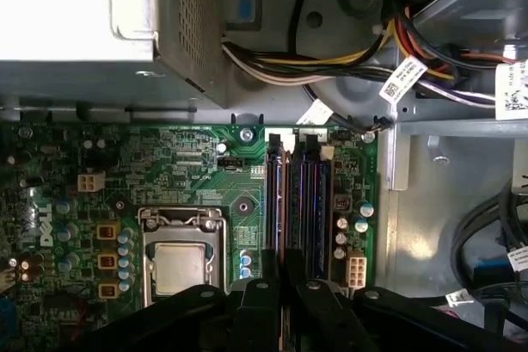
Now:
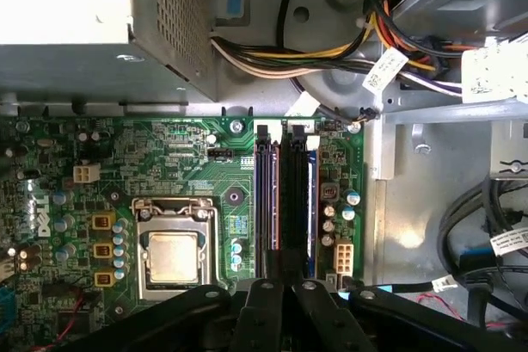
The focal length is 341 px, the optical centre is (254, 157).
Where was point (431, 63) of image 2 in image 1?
[449, 72]
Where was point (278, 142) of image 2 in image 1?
[290, 152]
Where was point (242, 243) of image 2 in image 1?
[251, 255]
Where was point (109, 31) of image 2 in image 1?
[133, 48]
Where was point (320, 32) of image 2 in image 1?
[333, 38]
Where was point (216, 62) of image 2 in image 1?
[226, 67]
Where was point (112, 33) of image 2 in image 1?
[136, 49]
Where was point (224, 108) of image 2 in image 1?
[233, 115]
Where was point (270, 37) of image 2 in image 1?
[282, 42]
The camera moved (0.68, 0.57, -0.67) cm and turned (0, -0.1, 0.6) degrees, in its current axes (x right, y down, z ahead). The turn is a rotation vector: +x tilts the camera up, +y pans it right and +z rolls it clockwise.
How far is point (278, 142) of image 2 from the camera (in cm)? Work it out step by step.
Match in image 1: (290, 152)
Lens distortion: small
Without the rotation = (290, 152) rotated by (0, 0.1, -0.6) degrees = (291, 152)
Shift in x = 291 - 278 = 13 px
Pixels from centre = 291 - 254 = 37 px
Depth = (focal length * move right - pixels from centre * move ahead) / shift = (341 * 0.68 - 37 * (-0.67)) / 13 = (231.88 - (-24.79)) / 13 = 256.67 / 13 = 19.7 cm
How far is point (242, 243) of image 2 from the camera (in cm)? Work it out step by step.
Match in image 1: (251, 255)
Lens distortion: small
Without the rotation = (251, 255) rotated by (0, 0.1, -0.6) degrees = (253, 255)
Shift in y = 255 - 243 = 12 px
Pixels from centre = 255 - 157 = 98 px
Depth = (focal length * move down - pixels from centre * move ahead) / shift = (341 * 0.57 - 98 * (-0.67)) / 12 = (194.37 - (-65.66)) / 12 = 260.03 / 12 = 21.7 cm
